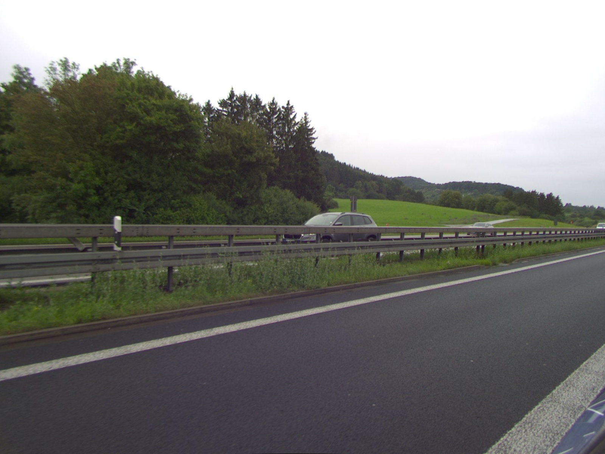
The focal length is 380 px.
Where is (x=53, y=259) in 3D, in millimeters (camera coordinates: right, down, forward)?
(-3716, 466, 5563)

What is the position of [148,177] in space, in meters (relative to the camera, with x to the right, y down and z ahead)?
(-9.56, -2.95, 23.20)

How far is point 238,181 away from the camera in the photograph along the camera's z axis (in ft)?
91.2

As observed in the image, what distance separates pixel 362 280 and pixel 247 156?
769 inches

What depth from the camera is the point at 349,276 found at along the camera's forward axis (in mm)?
9008

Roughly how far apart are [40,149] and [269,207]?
15.0 meters

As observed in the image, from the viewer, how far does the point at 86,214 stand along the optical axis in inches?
865

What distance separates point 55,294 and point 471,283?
8.85 meters

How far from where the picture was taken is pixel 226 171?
88.0 ft

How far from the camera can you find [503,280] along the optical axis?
10.1 m

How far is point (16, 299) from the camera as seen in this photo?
19.3 feet

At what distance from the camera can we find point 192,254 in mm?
7119

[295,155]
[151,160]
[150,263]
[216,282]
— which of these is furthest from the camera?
[295,155]

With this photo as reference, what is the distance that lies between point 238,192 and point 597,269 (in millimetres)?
20621

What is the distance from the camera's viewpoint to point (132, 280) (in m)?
6.35

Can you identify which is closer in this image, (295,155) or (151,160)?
(151,160)

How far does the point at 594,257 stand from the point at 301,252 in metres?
16.3

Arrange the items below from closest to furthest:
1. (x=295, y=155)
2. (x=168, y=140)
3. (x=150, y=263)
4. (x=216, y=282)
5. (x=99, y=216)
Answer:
(x=150, y=263)
(x=216, y=282)
(x=99, y=216)
(x=168, y=140)
(x=295, y=155)

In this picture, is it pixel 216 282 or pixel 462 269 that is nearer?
pixel 216 282

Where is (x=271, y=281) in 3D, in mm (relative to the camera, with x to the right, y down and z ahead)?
(-624, 1050, 7576)

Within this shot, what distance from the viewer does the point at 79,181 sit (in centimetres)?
2042

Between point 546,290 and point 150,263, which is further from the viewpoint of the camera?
point 546,290

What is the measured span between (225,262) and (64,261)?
271 cm
